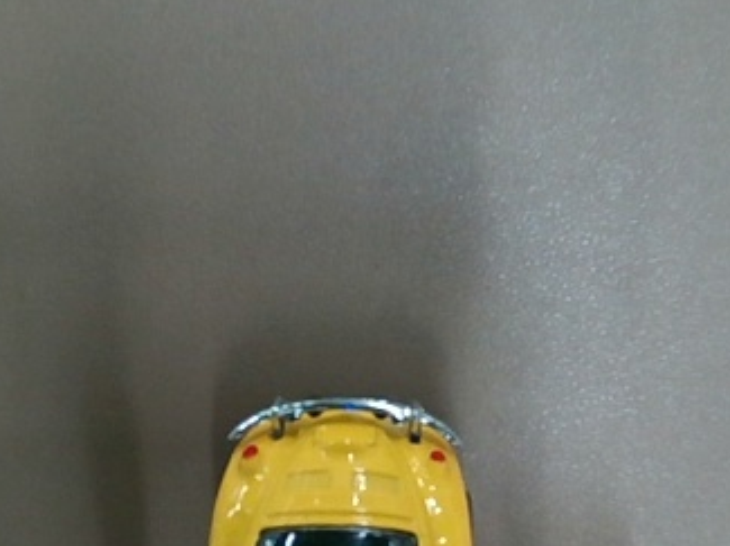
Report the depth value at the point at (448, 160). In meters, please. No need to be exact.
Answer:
0.15 m.
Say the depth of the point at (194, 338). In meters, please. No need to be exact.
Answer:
0.15 m.
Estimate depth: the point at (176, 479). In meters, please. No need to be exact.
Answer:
0.15 m.
